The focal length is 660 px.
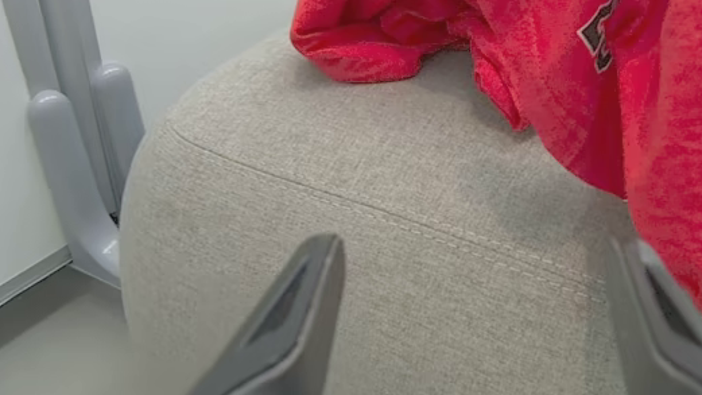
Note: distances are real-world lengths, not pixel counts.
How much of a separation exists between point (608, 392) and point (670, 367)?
0.740 feet

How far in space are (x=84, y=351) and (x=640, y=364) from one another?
73.0cm

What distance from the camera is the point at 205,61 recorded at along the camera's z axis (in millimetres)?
823

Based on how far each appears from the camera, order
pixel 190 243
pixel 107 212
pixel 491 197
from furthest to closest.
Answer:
pixel 107 212 > pixel 190 243 > pixel 491 197

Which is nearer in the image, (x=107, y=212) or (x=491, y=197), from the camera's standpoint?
(x=491, y=197)

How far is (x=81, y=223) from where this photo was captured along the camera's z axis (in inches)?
28.39

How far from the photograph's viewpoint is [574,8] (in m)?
0.250

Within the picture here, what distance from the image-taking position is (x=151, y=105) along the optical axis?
0.780 meters

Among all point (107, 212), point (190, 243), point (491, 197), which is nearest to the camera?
point (491, 197)

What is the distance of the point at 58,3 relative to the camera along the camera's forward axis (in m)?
0.656

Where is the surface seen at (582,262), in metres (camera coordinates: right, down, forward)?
(0.110, 0.030, 0.297)

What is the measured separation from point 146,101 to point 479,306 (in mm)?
563

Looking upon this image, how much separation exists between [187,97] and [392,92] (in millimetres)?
140

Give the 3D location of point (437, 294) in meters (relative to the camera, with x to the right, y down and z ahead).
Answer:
(0.044, 0.048, 0.321)

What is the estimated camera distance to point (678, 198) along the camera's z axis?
8.51 inches

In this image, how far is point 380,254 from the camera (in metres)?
0.338

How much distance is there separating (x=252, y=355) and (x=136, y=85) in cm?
71.4

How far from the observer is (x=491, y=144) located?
35.2cm

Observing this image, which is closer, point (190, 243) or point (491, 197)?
point (491, 197)

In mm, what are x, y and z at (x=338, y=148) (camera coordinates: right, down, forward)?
(-5, -27, 371)

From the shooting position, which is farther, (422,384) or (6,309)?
(6,309)

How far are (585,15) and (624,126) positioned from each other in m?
0.045

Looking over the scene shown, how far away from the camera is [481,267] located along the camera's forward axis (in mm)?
314
